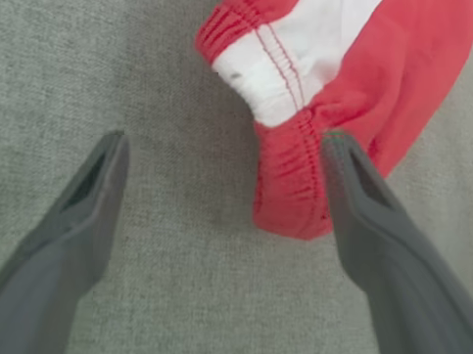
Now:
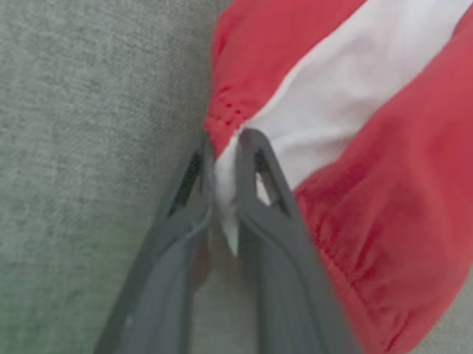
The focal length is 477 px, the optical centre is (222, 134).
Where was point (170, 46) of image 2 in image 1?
[127, 20]
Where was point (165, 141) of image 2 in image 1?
[124, 84]
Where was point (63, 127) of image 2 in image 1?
[49, 69]
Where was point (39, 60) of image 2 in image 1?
[32, 25]
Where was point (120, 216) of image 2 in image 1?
[90, 130]
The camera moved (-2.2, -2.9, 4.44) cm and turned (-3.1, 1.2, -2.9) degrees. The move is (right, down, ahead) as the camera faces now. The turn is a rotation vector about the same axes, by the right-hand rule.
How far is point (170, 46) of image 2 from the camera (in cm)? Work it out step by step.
Same point in image 1: (127, 20)
Lens distortion: small
With the camera's turn undone = (127, 20) rotated by (3.1, -1.2, 2.9) degrees = (122, -13)
Parallax in y = -13 - 46 = -59 px
Pixels from centre = -13 - 134 = -147 px
Depth = (focal length * move down - pixels from centre * move ahead) / parallax = (477 * (-2.9) - (-147) * 4.44) / (-59) = (-1383.3 - (-652.68)) / (-59) = -730.62 / (-59) = 12.4 cm
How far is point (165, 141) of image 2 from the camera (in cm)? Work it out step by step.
Same point in image 1: (124, 84)
Lens distortion: small
With the camera's turn undone = (124, 84) rotated by (3.1, -1.2, 2.9) degrees = (116, 52)
Parallax in y = 52 - 141 = -89 px
Pixels from centre = 52 - 134 = -82 px
Depth = (focal length * move down - pixels from centre * move ahead) / parallax = (477 * (-2.9) - (-82) * 4.44) / (-89) = (-1383.3 - (-364.08)) / (-89) = -1019.22 / (-89) = 11.5 cm
